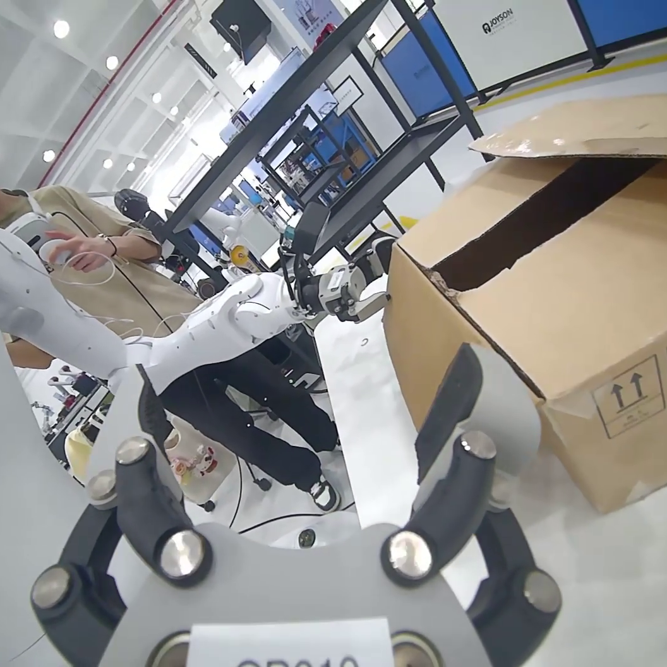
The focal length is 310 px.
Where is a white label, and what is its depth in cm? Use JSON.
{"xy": [333, 642], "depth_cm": 4.7}
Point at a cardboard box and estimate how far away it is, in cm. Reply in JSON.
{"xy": [580, 258], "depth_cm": 18.9}
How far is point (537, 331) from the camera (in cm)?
17.7
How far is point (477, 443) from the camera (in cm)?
7.2
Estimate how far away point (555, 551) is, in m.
0.22
